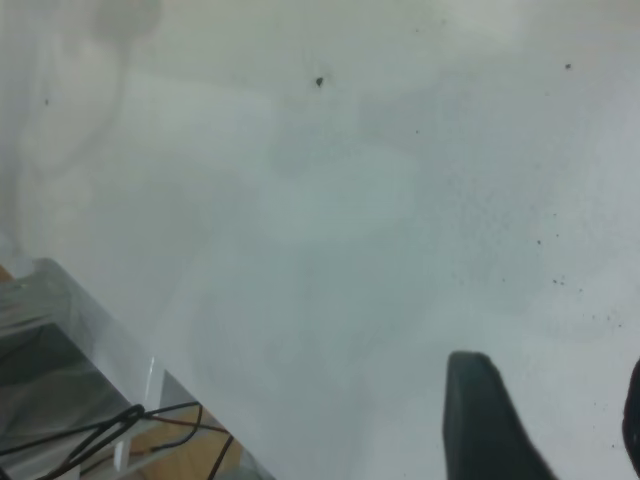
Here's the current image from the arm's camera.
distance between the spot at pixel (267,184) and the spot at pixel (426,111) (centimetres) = 11
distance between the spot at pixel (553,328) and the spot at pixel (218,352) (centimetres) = 22
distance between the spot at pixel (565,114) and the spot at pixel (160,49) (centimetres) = 25
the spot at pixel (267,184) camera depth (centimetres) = 33
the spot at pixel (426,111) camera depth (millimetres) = 260
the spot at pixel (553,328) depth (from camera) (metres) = 0.24
